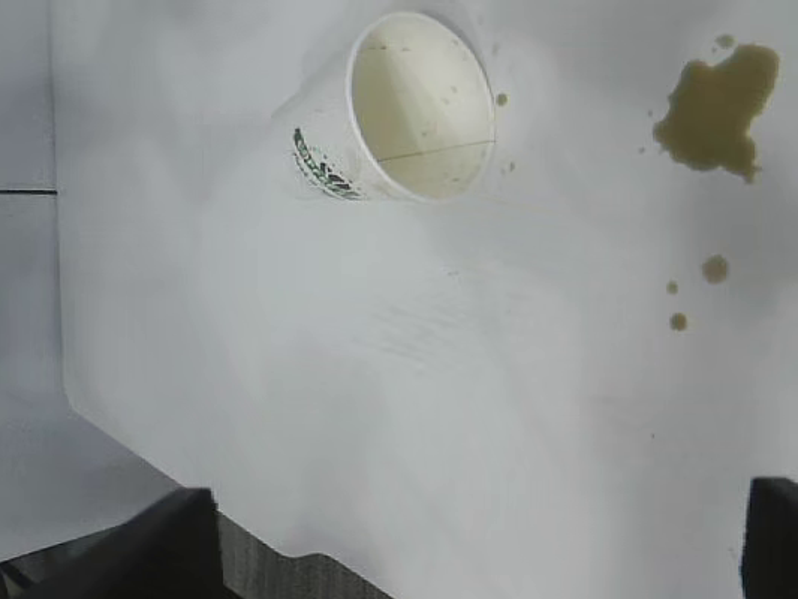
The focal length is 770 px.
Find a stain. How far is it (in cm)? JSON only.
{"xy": [716, 113], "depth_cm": 30.6}
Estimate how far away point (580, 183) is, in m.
0.35
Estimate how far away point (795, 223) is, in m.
0.29
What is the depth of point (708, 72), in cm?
30.6
